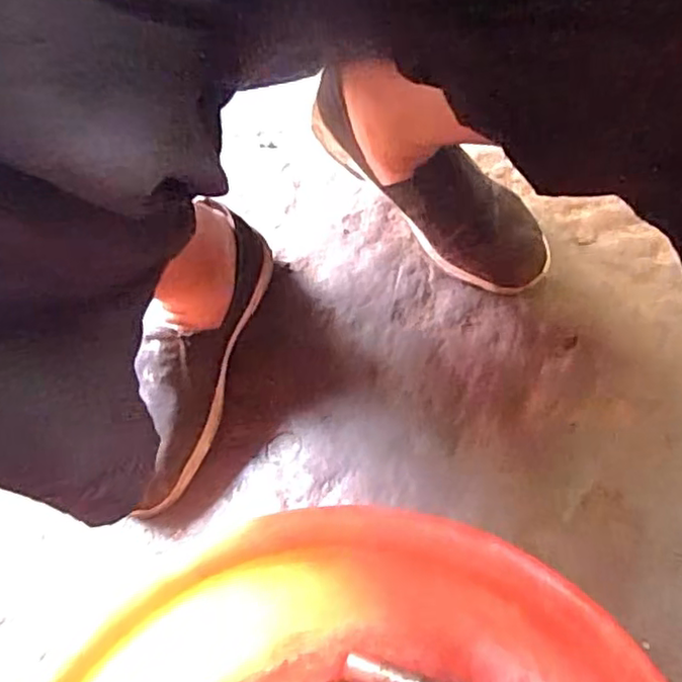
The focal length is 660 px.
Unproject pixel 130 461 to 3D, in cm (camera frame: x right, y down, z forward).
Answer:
(-10.4, 6.1, 33.2)

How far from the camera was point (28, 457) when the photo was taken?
11.38 inches

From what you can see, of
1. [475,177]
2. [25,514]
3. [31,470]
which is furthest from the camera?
[475,177]

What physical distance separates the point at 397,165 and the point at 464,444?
0.835 ft

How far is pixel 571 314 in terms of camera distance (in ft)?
1.95

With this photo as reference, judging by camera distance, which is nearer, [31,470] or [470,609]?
[31,470]

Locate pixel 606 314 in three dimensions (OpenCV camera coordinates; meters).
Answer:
(0.241, -0.024, 0.591)

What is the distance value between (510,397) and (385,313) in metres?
0.15

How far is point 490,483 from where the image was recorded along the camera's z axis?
51.1 cm

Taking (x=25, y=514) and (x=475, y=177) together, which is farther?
(x=475, y=177)

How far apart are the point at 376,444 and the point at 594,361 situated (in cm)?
20.2

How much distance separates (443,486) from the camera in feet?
1.69

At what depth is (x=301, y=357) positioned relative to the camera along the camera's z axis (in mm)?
610

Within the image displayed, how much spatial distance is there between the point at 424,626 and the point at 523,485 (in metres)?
0.14

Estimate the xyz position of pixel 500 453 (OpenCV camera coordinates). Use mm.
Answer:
(130, 92, 526)

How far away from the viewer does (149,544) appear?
52.9cm

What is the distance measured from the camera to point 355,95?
586 mm

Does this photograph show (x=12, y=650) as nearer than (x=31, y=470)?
No

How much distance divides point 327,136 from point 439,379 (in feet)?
0.89

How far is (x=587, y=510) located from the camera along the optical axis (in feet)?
1.59

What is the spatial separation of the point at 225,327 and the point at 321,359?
91 millimetres

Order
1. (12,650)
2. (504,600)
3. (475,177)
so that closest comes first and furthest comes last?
(504,600) → (12,650) → (475,177)

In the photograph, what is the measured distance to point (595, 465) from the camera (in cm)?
50.6
